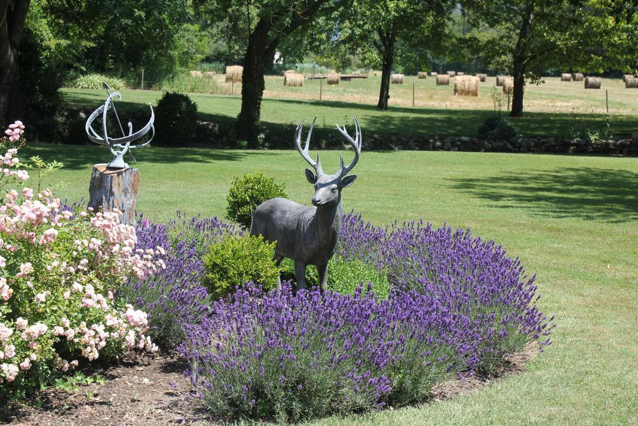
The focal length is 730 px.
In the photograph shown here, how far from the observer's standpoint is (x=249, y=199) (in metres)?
11.6

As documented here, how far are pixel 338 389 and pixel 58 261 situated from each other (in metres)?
2.64

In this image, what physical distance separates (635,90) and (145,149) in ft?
180

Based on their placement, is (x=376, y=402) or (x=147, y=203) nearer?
(x=376, y=402)

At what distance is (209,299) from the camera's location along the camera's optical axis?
798 centimetres

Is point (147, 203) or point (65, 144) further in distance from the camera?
point (65, 144)

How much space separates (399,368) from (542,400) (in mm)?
1322

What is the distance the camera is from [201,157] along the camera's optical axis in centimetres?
2423

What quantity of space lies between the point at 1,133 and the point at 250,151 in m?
8.60

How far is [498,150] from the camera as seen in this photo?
107 feet

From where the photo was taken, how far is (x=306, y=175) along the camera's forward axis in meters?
7.61

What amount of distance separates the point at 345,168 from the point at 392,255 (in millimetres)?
2632

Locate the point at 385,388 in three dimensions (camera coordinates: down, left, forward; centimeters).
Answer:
(145, -55, 605)

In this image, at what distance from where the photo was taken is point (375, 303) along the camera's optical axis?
7.37 m

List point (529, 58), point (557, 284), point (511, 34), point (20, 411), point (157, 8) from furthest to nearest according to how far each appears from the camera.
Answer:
point (511, 34) → point (529, 58) → point (157, 8) → point (557, 284) → point (20, 411)

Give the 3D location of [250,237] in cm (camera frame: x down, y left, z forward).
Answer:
(29, 81, 862)

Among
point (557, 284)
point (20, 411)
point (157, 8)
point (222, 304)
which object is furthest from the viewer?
point (157, 8)

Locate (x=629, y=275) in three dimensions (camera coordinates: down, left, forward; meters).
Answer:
(0.98, -4.83, 11.40)

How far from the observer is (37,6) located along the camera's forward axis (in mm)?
34844

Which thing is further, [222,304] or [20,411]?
[222,304]

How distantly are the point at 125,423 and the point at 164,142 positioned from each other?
22.8 metres

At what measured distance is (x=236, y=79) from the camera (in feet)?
205

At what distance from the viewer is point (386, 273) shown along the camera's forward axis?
30.9ft
